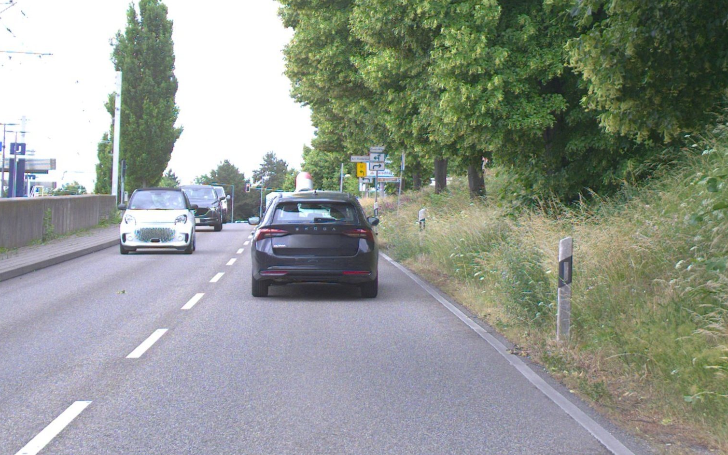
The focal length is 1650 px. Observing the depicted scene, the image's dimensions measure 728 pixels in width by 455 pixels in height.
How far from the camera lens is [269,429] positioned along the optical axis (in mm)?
10553

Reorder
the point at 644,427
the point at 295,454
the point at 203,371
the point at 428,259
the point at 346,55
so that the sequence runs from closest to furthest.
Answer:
the point at 295,454
the point at 644,427
the point at 203,371
the point at 428,259
the point at 346,55

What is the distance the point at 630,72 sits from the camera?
14.2 metres

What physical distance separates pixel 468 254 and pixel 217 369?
658 inches

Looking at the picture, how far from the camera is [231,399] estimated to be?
12074mm

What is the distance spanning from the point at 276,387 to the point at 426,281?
1464 cm

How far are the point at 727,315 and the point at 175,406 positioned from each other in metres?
4.39

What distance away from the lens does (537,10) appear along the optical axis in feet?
84.8

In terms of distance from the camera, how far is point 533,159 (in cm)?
3051

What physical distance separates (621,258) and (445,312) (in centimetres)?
451

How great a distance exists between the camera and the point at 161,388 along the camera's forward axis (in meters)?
12.6

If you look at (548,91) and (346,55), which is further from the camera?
(346,55)

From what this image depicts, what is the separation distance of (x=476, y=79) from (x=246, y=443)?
1605 centimetres

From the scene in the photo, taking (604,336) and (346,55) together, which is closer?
(604,336)

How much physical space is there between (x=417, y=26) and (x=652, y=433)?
621 inches

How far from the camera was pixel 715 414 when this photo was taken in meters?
11.1

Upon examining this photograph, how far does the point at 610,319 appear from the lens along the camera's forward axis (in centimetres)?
1579

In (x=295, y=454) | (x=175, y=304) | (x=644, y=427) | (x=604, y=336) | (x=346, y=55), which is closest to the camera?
(x=295, y=454)

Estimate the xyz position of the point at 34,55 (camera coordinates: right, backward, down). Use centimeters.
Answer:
(-1028, -5139, -531)

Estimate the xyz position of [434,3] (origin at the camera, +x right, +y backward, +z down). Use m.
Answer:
(1.09, -25.50, -3.43)

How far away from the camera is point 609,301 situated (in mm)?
15767

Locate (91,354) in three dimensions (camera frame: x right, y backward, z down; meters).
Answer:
(-2.51, -15.21, 1.16)

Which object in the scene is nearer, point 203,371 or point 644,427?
point 644,427
